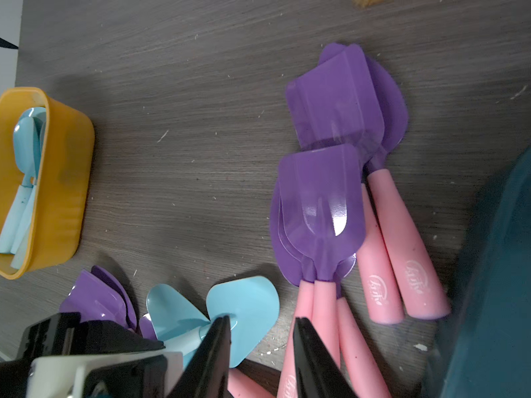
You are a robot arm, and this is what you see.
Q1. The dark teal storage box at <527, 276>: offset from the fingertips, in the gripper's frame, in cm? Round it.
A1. right: 18; down: 2; forward: 5

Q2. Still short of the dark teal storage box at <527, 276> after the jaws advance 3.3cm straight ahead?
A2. Yes.

